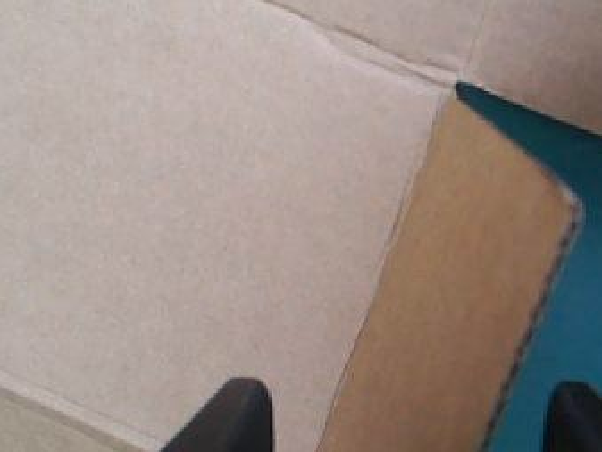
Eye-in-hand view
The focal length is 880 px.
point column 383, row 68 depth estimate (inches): 6.8
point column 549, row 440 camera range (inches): 4.3
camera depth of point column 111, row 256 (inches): 8.1
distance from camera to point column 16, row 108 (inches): 8.0
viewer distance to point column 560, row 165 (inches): 6.6
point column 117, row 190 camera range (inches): 7.9
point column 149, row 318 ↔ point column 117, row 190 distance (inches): 1.2
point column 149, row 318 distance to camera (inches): 8.2
